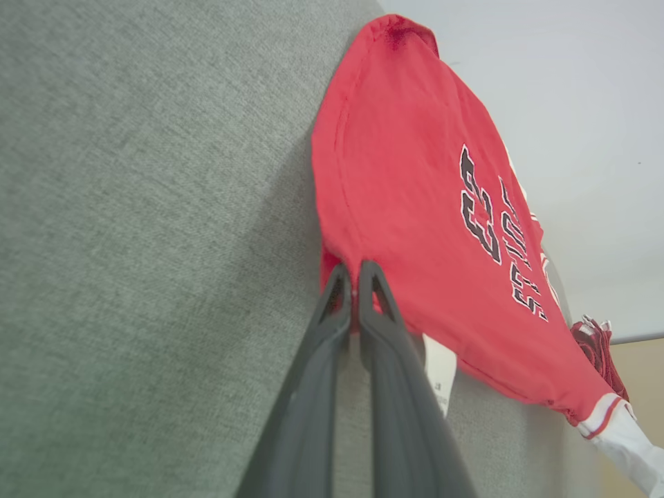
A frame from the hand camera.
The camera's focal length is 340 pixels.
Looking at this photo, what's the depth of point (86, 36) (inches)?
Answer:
About 4.7 inches
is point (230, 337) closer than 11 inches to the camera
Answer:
Yes
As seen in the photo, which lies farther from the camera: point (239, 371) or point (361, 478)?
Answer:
Point (361, 478)
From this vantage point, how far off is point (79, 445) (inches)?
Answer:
About 3.7 inches
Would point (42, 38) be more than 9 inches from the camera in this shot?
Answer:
No
